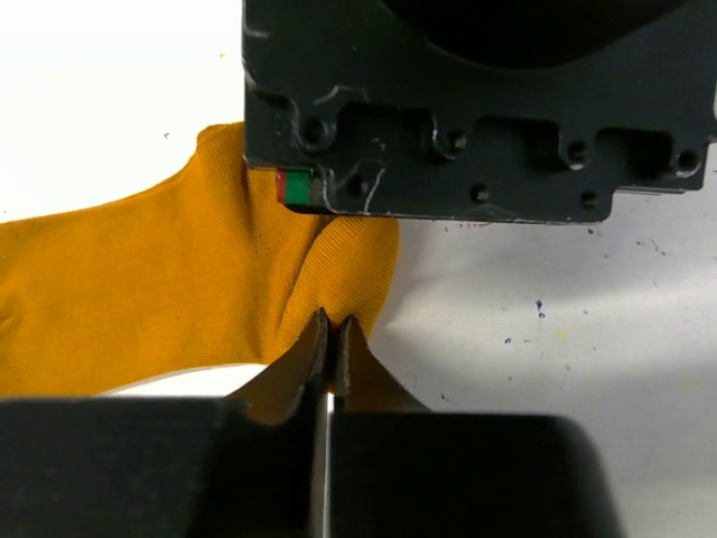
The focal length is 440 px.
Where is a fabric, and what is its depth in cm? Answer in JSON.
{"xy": [193, 271], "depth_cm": 18.0}
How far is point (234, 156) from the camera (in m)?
0.172
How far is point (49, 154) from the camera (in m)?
0.205
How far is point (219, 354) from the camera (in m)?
0.174
